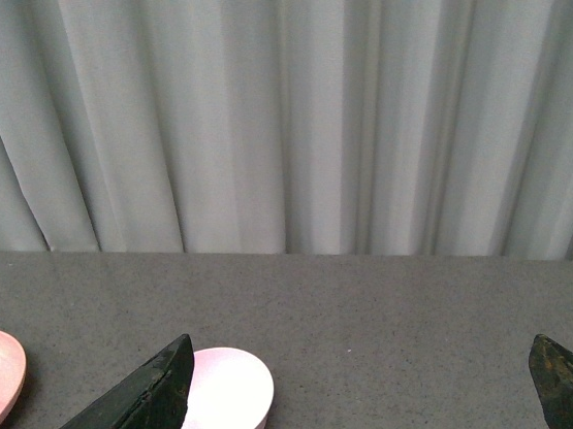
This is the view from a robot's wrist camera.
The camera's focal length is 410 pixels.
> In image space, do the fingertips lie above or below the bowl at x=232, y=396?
above
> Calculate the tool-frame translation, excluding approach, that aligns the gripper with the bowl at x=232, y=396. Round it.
0.10 metres left, then 0.29 metres down
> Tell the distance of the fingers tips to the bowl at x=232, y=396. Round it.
about 0.38 metres
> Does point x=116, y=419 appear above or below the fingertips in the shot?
below
